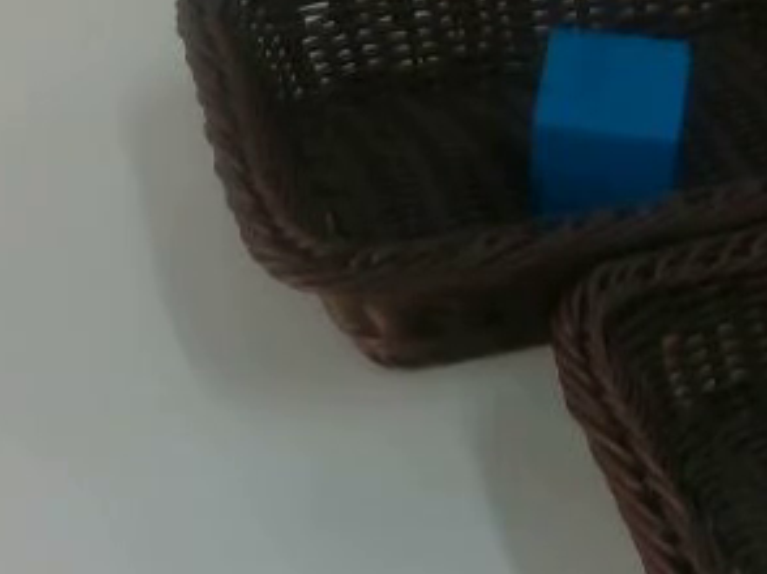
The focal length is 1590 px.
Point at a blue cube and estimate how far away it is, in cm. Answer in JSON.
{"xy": [616, 90], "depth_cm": 54.1}
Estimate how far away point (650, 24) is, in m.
0.643
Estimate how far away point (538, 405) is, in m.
0.539
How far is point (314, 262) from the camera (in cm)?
48.2
